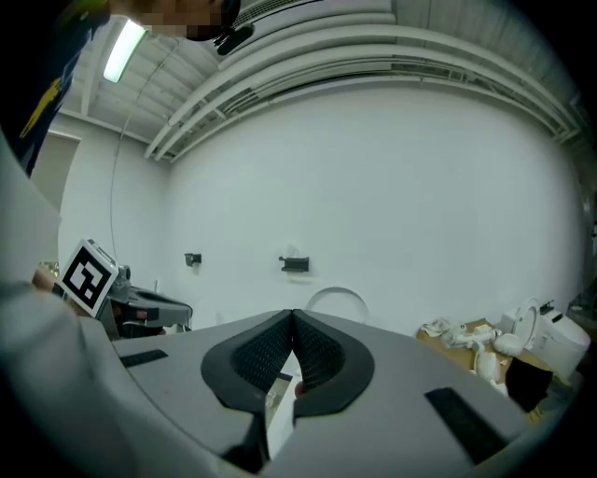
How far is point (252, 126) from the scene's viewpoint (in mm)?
1048

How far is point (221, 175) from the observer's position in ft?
3.776

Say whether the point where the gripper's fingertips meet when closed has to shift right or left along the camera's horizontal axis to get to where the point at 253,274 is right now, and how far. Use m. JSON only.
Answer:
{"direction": "left", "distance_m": 0.325}

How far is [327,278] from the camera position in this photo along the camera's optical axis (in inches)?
32.77

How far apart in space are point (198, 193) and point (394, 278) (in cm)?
183.9

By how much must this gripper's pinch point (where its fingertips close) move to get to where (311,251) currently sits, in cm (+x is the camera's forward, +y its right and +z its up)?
(76.5, 9.1, -2.2)

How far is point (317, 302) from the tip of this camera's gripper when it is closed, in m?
0.658

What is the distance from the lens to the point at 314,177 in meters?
0.861

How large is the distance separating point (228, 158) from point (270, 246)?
0.948 m

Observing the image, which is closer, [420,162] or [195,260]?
[420,162]

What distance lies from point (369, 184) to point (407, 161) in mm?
288

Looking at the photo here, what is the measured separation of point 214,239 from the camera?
116.2 cm

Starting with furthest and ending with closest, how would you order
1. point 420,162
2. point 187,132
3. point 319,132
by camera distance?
1. point 187,132
2. point 319,132
3. point 420,162

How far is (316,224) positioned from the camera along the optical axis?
0.858m

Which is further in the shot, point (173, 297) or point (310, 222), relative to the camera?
point (173, 297)

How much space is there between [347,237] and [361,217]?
0.140 m

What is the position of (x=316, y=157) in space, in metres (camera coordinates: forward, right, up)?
(0.857, 0.127, 0.547)

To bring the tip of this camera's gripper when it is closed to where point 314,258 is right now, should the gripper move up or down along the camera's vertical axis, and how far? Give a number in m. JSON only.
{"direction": "down", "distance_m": 0.062}

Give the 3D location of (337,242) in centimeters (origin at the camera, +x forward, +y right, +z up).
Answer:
(81.5, 23.4, -1.6)

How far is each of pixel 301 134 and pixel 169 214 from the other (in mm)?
1965

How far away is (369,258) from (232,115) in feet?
5.685

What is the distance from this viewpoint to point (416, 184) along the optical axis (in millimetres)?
646

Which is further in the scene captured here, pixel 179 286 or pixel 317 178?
pixel 179 286

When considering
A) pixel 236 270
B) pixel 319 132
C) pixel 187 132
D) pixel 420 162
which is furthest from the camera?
pixel 187 132

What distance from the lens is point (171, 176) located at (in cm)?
158.8

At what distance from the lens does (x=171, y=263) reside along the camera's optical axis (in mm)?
1494

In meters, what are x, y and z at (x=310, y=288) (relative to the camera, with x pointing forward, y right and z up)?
(0.871, 0.080, -0.316)
